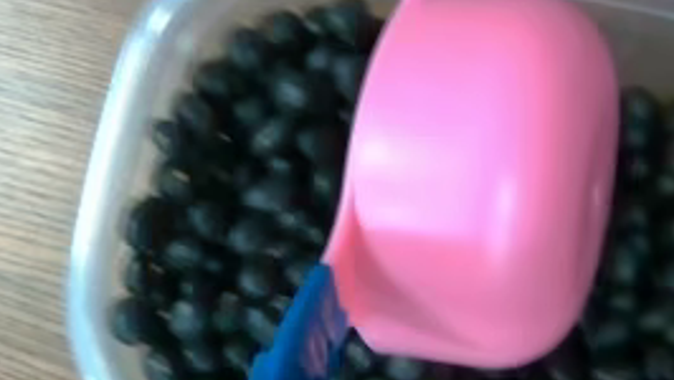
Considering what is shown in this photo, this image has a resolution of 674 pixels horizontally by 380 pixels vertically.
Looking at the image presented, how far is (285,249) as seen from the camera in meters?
0.168

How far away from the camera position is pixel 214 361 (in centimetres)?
16.3

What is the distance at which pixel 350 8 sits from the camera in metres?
0.169

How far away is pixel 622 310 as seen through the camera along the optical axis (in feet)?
0.617

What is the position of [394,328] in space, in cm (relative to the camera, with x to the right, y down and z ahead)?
(1.0, 2.5, 14.8)

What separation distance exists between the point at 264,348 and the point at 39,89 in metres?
0.124

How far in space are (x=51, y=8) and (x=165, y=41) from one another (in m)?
0.102

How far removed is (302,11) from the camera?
173mm

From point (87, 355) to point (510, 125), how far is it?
8.9cm

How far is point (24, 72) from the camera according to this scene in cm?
24.6

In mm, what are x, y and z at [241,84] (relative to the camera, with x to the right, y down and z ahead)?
(-20, -22, 172)

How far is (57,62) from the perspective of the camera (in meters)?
0.244

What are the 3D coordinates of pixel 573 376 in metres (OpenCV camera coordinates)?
(0.051, 0.041, 0.181)

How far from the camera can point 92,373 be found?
6.08 inches

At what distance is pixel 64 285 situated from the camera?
236 mm
